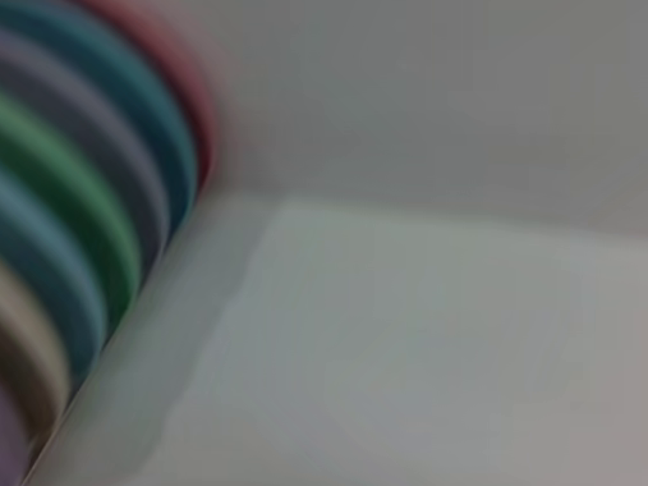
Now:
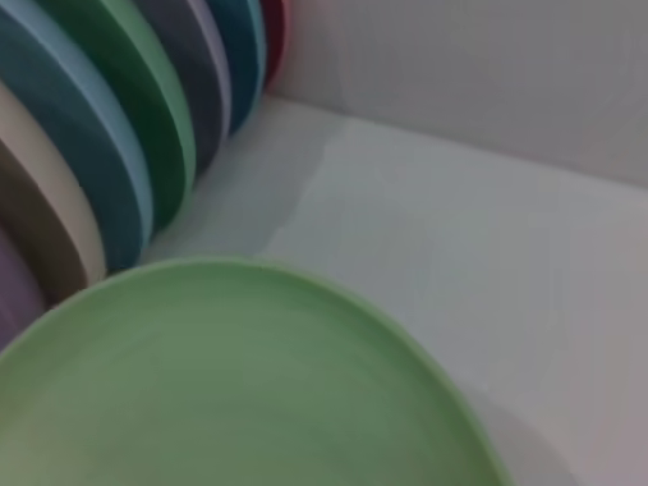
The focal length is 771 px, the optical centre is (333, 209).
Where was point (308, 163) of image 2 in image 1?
[239, 255]
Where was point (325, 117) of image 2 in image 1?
[250, 211]
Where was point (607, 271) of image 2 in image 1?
[510, 320]
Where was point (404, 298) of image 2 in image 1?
[335, 368]
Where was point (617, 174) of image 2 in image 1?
[508, 232]
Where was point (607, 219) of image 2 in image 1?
[505, 272]
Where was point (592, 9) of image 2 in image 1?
[450, 99]
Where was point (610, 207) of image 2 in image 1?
[506, 262]
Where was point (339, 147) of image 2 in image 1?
[265, 238]
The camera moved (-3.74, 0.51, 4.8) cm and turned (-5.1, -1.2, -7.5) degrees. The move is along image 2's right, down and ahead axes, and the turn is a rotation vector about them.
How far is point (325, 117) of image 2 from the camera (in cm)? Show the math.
Match in image 1: (250, 211)
Lens distortion: small
Without the rotation = (250, 211) rotated by (5.1, 1.2, 7.5) degrees = (271, 133)
Shift in x = 271 − 325 = -54 px
Pixels from centre = 271 − 333 = -62 px
Depth = (focal length × move right − pixels from centre × move ahead) ÷ shift = (771 × (-3.74) − (-62) × 4.8) ÷ (-54) = (-2883.54 − (-297.6)) ÷ (-54) = -2585.94 ÷ (-54) = 47.9 cm
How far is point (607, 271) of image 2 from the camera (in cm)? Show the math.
Match in image 1: (510, 320)
Lens distortion: small
Without the rotation = (510, 320) rotated by (5.1, 1.2, 7.5) degrees = (514, 274)
Shift in x = 514 − 607 = -93 px
Pixels from centre = 514 − 333 = 181 px
Depth = (focal length × move right − pixels from centre × move ahead) ÷ shift = (771 × (-3.74) − 181 × 4.8) ÷ (-93) = (-2883.54 − 868.8) ÷ (-93) = -3752.34 ÷ (-93) = 40.3 cm
